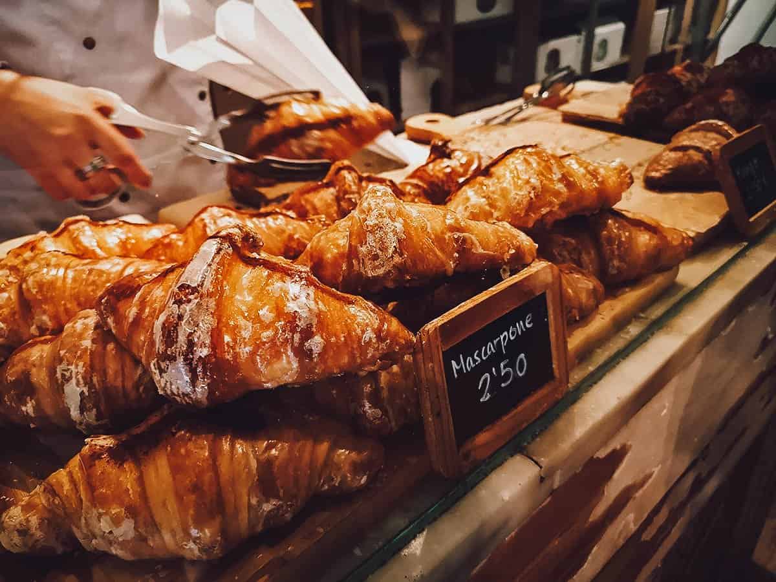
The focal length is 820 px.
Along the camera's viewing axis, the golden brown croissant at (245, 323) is 37.2 cm out.
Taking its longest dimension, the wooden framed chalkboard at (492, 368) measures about 12.2 cm.
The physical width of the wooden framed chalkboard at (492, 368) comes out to 7.8 cm.
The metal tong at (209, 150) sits 56.8 cm from the camera.
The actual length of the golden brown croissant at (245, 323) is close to 14.4 cm.
